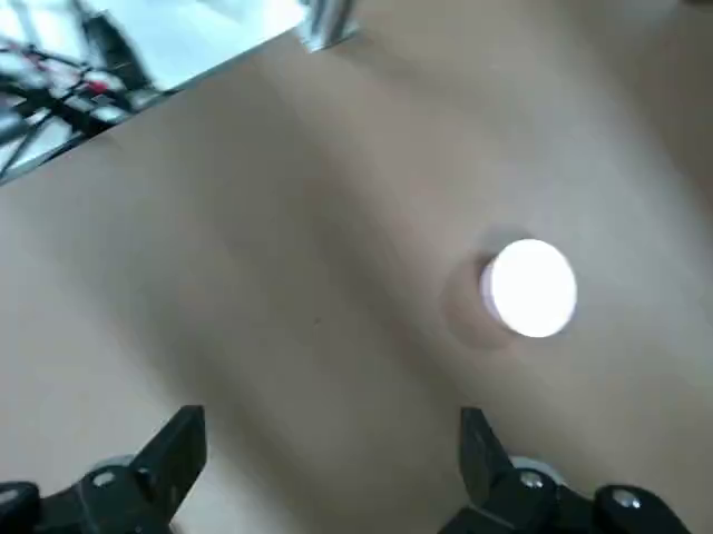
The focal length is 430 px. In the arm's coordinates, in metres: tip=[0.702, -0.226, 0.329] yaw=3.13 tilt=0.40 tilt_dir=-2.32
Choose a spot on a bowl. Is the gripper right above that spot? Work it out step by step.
Bowl: at (528, 288)
Going straight down, the gripper lands at: (273, 367)
Offset right in the image ≈ 0.299 m
Offset up in the image ≈ 0.093 m
Image right, in the arm's axes = (cos(yaw), sin(yaw)) = (cos(3.13), sin(3.13)) = (-1.000, 0.012)
Image up, in the arm's axes = (-sin(yaw), cos(yaw)) = (-0.012, -1.000)
Move = offset right * image right + offset up * image up = 0.299 * (-1.000, 0.012) + 0.093 * (-0.012, -1.000) = (-0.300, -0.089) m
Target = tip + move = (0.702, -0.226) + (-0.300, -0.089) = (0.402, -0.315) m
Distance to move = sqrt((-0.300)^2 + (-0.089)^2) = 0.313 m
Lined up (within 0.02 m)? 0.313 >= 0.02, so no
